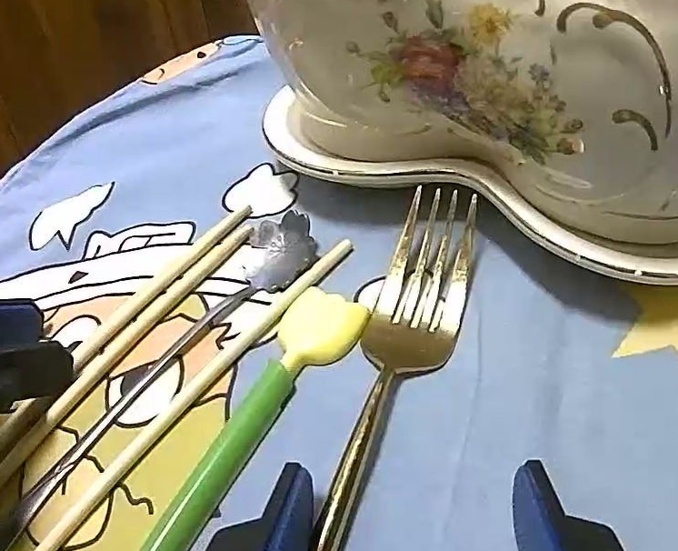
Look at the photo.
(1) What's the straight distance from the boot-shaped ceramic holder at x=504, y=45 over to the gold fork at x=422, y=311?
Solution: 3.1 inches
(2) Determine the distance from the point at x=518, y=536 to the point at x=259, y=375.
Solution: 3.3 inches
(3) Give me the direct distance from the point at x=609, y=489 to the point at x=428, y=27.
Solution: 5.0 inches
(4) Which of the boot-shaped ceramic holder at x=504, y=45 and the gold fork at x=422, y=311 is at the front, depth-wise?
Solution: the boot-shaped ceramic holder
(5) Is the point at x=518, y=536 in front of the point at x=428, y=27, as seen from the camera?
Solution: yes
